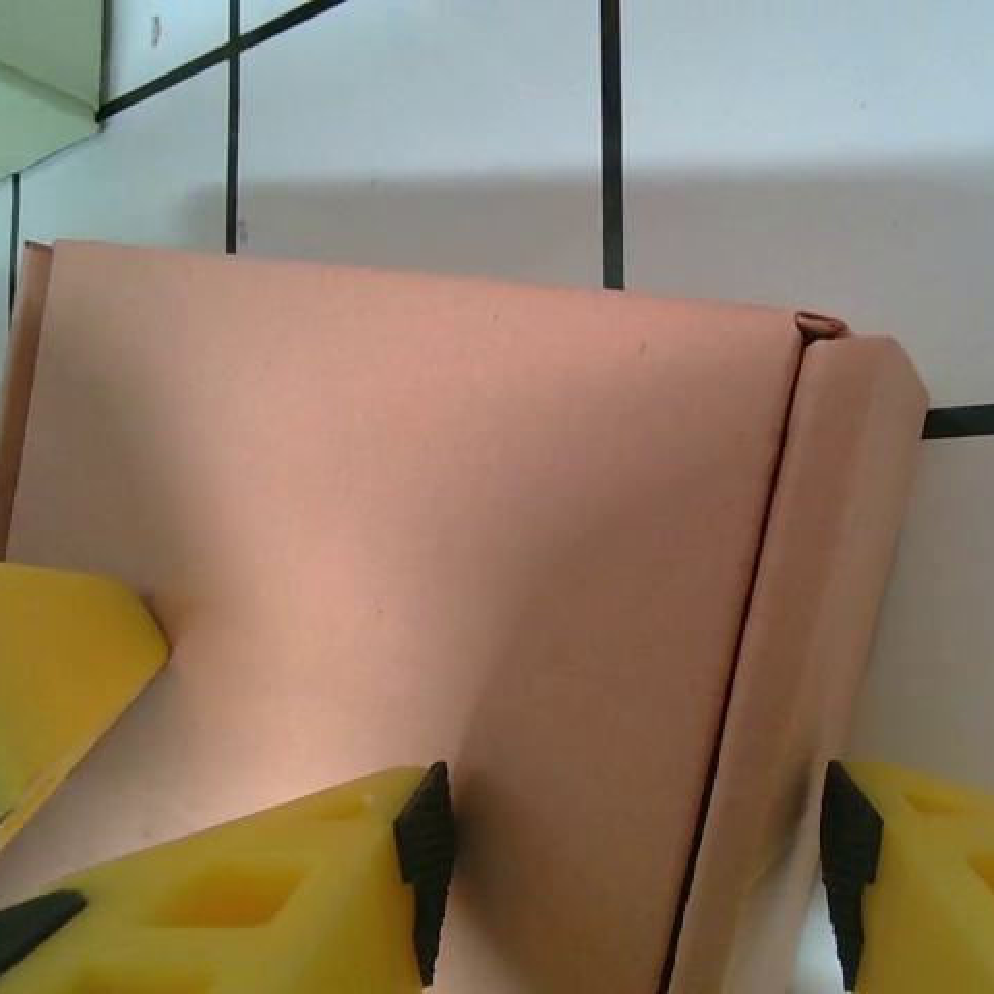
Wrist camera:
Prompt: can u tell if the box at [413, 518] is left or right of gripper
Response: Left

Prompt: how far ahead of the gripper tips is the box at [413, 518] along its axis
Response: Roughly 22mm

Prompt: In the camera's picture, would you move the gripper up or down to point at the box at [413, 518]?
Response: Up

